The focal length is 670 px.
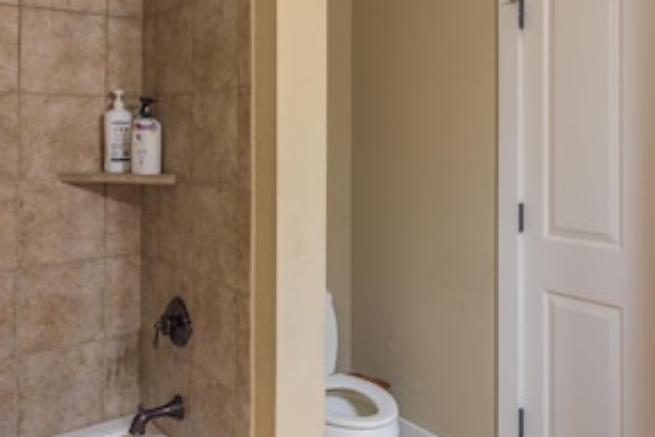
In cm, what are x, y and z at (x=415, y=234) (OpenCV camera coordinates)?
(35, 5, 272)

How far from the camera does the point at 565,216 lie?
85.4 inches

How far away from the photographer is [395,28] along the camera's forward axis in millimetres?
2682

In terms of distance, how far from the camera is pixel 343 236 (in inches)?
119

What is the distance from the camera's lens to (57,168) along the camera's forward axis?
2.18 meters

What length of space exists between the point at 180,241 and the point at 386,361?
46.7 inches

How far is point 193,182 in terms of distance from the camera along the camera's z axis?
2035mm

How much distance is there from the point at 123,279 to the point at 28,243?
35 centimetres

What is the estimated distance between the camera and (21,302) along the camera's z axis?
2179 mm

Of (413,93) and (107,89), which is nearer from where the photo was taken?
(107,89)

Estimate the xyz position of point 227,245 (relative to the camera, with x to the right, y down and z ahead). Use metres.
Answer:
(-0.28, 0.07, 1.90)

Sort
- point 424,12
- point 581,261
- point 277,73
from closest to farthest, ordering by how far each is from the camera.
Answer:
point 277,73 < point 581,261 < point 424,12

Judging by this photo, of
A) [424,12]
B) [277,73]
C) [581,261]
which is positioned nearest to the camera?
[277,73]

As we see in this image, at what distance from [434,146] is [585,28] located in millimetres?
754

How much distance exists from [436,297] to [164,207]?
1.11 m

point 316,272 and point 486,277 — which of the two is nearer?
point 316,272

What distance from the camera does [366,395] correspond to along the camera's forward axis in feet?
8.38

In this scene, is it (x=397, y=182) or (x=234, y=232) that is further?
(x=397, y=182)

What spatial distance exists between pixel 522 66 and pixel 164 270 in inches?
54.2

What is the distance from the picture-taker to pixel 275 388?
1.78 meters

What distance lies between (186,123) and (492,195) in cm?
110

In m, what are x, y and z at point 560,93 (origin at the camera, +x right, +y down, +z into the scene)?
(0.76, -0.41, 2.13)

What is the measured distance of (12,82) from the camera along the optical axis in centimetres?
205
